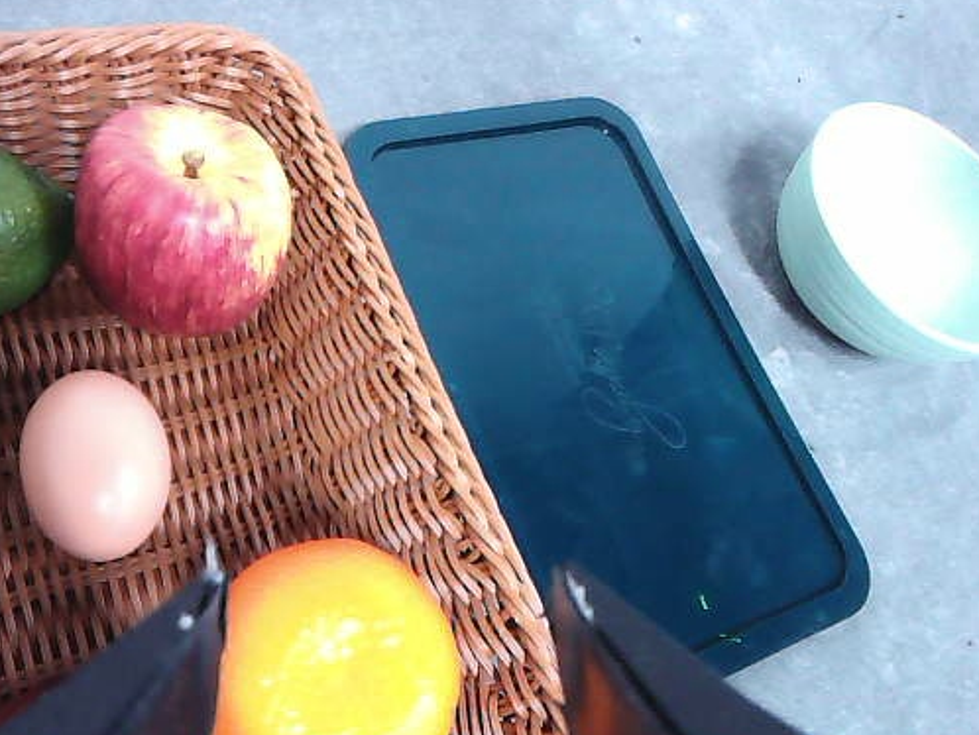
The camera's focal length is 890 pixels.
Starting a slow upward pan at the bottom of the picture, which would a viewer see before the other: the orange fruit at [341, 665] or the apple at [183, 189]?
the orange fruit
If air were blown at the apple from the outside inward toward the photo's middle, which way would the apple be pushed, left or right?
right
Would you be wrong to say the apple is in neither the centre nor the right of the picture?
no
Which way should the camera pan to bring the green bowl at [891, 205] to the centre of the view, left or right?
right
